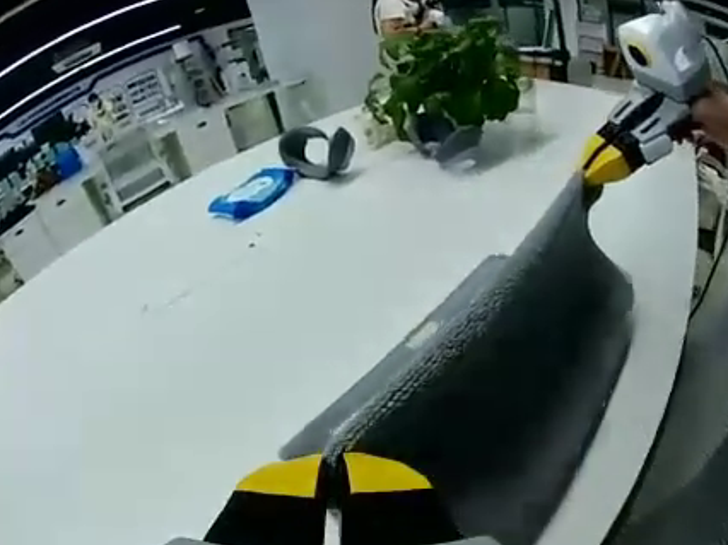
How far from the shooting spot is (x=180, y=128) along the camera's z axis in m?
2.322

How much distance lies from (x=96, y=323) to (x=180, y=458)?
13.95 inches

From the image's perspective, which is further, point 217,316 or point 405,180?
point 405,180

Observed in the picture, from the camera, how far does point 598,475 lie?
0.205 meters

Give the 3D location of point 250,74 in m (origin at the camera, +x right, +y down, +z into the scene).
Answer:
(-1.159, -2.095, 3.249)

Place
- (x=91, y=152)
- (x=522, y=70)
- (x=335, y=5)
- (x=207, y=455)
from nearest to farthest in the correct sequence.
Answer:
(x=207, y=455)
(x=522, y=70)
(x=91, y=152)
(x=335, y=5)

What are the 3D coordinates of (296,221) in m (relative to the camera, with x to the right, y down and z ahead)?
(-0.116, -0.089, 0.611)

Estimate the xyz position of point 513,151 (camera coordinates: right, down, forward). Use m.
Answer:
(0.331, -0.269, 0.720)

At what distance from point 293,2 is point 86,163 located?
239.3cm

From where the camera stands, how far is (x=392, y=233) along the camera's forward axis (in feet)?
1.726

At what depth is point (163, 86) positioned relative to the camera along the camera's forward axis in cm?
484.8

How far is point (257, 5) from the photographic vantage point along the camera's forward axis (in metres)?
3.062

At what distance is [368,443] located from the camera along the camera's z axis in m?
0.120

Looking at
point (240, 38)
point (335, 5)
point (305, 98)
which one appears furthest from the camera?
point (240, 38)

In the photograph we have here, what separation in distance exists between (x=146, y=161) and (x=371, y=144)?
218.4 cm

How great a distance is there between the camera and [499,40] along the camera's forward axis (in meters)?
0.651

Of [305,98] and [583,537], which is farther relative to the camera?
[305,98]

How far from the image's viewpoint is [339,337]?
379 mm

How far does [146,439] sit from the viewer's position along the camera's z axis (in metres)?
0.297

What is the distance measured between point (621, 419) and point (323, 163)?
77.4 cm

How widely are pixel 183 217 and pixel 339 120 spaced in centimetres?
67.1

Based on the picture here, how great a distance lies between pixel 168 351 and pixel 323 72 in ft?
10.466

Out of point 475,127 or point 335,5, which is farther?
point 335,5
